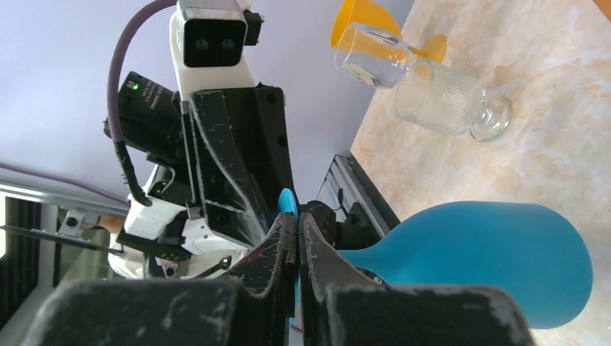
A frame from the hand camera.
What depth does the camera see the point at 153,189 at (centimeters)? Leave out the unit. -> 35.4
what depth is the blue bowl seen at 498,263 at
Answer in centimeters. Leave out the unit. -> 16.2
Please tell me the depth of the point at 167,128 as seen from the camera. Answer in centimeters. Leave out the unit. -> 27.8
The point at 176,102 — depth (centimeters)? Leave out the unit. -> 27.3
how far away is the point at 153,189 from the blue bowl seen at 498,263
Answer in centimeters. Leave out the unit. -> 33.7
